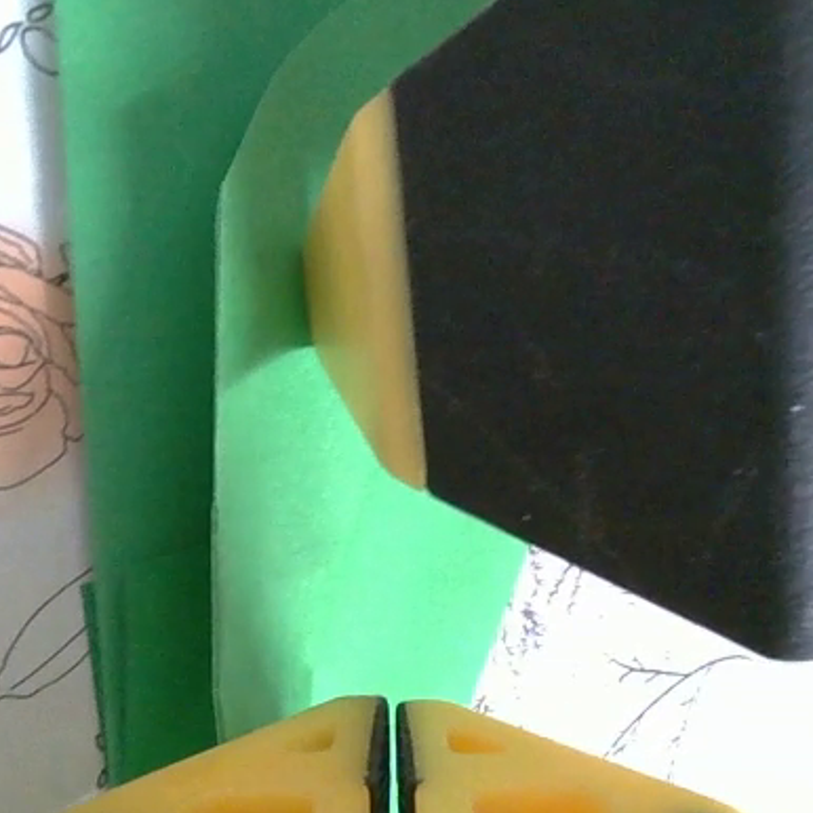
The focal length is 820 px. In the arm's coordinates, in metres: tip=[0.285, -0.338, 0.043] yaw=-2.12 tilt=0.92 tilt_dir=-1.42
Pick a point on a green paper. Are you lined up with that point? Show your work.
Green paper: pixel (359, 586)
Where the gripper would land, going straight down: (273, 704)
Offset right in the image ≈ 0.016 m
Offset up in the image ≈ 0.014 m
Image right, in the arm's axes = (cos(yaw), sin(yaw)) = (cos(-2.12), sin(-2.12)) = (-0.522, -0.853)
Image up, in the arm's axes = (-sin(yaw), cos(yaw)) = (0.853, -0.522)
Move = offset right * image right + offset up * image up = 0.016 * (-0.522, -0.853) + 0.014 * (0.853, -0.522) = (0.004, -0.021) m
Goal = tip + move = (0.285, -0.338) + (0.004, -0.021) = (0.289, -0.359) m
Distance to move = sqrt(0.004^2 + (-0.021)^2) = 0.021 m
Lined up (within 0.02 m)? 0.021 >= 0.02, so no
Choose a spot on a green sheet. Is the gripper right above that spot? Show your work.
Green sheet: pixel (182, 22)
Where the gripper would land, going straight down: (273, 704)
Offset right in the image ≈ -0.015 m
Offset up in the image ≈ 0.088 m
Image right, in the arm's axes = (cos(yaw), sin(yaw)) = (cos(-2.12), sin(-2.12)) = (-0.522, -0.853)
Image up, in the arm's axes = (-sin(yaw), cos(yaw)) = (0.853, -0.522)
Move = offset right * image right + offset up * image up = -0.015 * (-0.522, -0.853) + 0.088 * (0.853, -0.522) = (0.083, -0.033) m
Goal = tip + move = (0.285, -0.338) + (0.083, -0.033) = (0.368, -0.371) m
Distance to move = sqrt(0.083^2 + (-0.033)^2) = 0.089 m
Lined up (within 0.02 m)? 0.089 >= 0.02, so no
